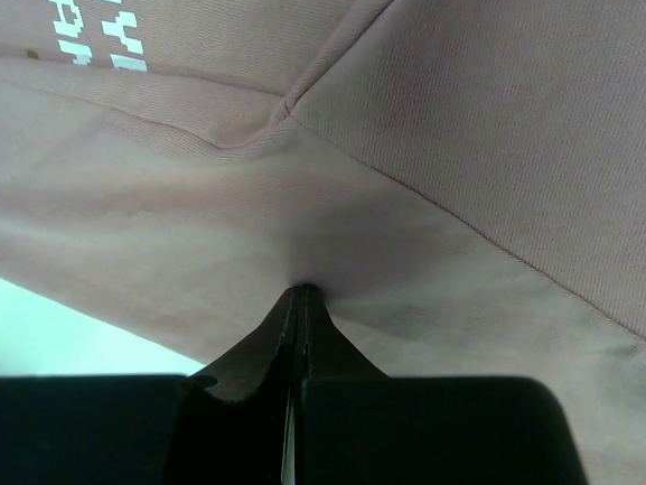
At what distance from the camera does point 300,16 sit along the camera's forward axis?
10.2 centimetres

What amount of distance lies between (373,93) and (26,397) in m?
0.09

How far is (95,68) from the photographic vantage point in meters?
0.13

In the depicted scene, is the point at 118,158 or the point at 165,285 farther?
the point at 165,285

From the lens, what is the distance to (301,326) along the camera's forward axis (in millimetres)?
109

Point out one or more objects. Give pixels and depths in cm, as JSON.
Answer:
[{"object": "lettering", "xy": [119, 22], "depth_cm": 12.2}]

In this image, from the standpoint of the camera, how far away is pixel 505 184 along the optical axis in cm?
10.5

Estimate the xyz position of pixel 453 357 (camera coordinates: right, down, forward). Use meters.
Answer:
(0.041, 0.036, 0.139)

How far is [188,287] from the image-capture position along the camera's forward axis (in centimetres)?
17.1

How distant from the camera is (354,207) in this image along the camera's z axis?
0.12 metres

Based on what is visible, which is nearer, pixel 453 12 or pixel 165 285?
pixel 453 12

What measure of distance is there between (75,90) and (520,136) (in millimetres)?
134

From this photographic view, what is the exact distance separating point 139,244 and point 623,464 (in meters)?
0.18

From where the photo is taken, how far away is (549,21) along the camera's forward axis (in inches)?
3.33

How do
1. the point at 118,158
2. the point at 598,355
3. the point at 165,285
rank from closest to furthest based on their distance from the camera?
the point at 598,355 < the point at 118,158 < the point at 165,285

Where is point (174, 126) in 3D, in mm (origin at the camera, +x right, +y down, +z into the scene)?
(-45, -35, 132)

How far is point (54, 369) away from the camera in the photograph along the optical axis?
274 mm

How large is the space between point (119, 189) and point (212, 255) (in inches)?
1.60
